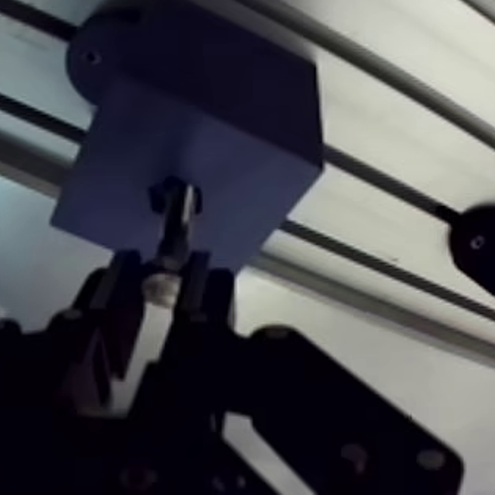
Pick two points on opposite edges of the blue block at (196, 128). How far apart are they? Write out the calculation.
Actual span ≈ 7.5 cm
Opposite edges: (96, 111), (322, 151)
Apparent span = sqrt((322 - 96)^2 + (151 - 111)^2) = 230 px
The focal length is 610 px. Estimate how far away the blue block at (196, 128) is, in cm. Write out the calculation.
Distance from the camera = focal length * actual span / apparent span = 610 * 7.5 / 230 = 19.9 cm
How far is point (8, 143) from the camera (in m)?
0.278
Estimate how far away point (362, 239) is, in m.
0.317
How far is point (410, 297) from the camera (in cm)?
35.1
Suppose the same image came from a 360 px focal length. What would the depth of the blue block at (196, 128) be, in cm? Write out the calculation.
Distance from the camera = focal length * actual span / apparent span = 360 * 7.5 / 230 = 11.7 cm
